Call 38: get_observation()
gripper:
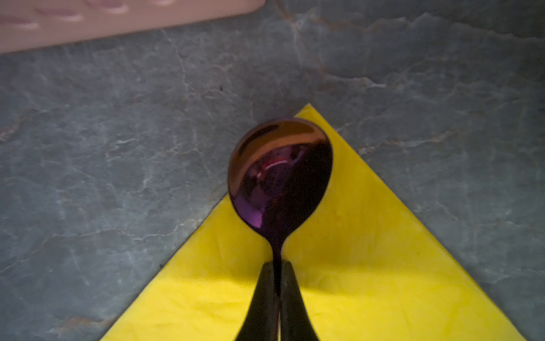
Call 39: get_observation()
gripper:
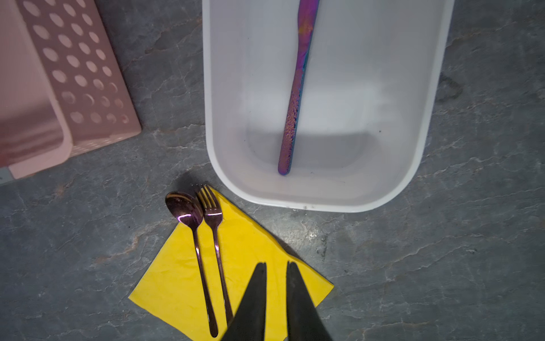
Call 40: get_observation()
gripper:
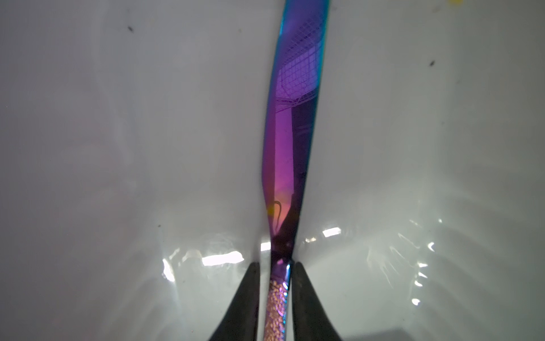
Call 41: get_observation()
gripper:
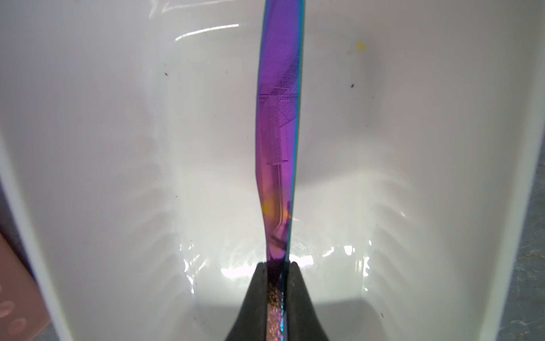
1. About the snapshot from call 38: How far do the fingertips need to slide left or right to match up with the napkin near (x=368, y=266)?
5 cm right, roughly.
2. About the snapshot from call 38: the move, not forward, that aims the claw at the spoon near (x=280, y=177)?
0 cm right and 5 cm up to line up with the spoon near (x=280, y=177).
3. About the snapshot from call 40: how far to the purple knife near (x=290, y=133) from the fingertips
About 7 cm.
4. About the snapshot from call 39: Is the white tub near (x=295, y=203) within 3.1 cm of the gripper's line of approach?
Yes.
